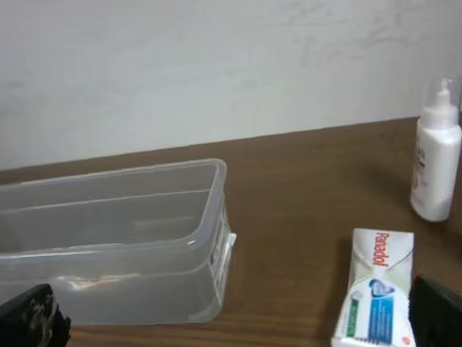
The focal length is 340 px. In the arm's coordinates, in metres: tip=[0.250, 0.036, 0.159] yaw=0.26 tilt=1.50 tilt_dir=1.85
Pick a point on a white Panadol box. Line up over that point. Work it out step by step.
White Panadol box: at (372, 341)
Spot straight below the gripper: below the image
Error right in the image ≈ 0.073 m
Error up in the image ≈ 0.076 m
Image right, in the arm's axes = (cos(yaw), sin(yaw)) = (cos(0.26), sin(0.26)) = (0.966, 0.257)
Image up, in the arm's axes = (-sin(yaw), cos(yaw)) = (-0.257, 0.966)
Move = error right * image right + error up * image up = 0.073 * (0.966, 0.257) + 0.076 * (-0.257, 0.966) = (0.051, 0.092) m
Target = tip + move = (0.250, 0.036) + (0.051, 0.092) = (0.301, 0.128) m
Length of the move = sqrt(0.051^2 + 0.092^2) = 0.105 m
Lined up to begin with (within 0.02 m)? 0.105 >= 0.02, so no
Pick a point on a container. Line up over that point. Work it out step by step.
Container: at (118, 236)
Spot straight below the gripper: below the image
Error right in the image ≈ -0.156 m
Error up in the image ≈ 0.257 m
Image right, in the arm's axes = (cos(yaw), sin(yaw)) = (cos(0.26), sin(0.26)) = (0.966, 0.257)
Image up, in the arm's axes = (-sin(yaw), cos(yaw)) = (-0.257, 0.966)
Move = error right * image right + error up * image up = -0.156 * (0.966, 0.257) + 0.257 * (-0.257, 0.966) = (-0.217, 0.208) m
Target = tip + move = (0.250, 0.036) + (-0.217, 0.208) = (0.033, 0.244) m
Length of the move = sqrt((-0.217)^2 + 0.208^2) = 0.301 m
Lined up to begin with (within 0.02 m)? 0.301 >= 0.02, so no
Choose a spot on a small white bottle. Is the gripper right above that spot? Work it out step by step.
Small white bottle: at (439, 130)
Spot straight below the gripper: below the image
Error right in the image ≈ 0.186 m
Error up in the image ≈ 0.222 m
Image right, in the arm's axes = (cos(yaw), sin(yaw)) = (cos(0.26), sin(0.26)) = (0.966, 0.257)
Image up, in the arm's axes = (-sin(yaw), cos(yaw)) = (-0.257, 0.966)
Move = error right * image right + error up * image up = 0.186 * (0.966, 0.257) + 0.222 * (-0.257, 0.966) = (0.123, 0.262) m
Target = tip + move = (0.250, 0.036) + (0.123, 0.262) = (0.373, 0.298) m
Length of the move = sqrt(0.123^2 + 0.262^2) = 0.289 m
Lined up (within 0.02 m)? 0.289 >= 0.02, so no
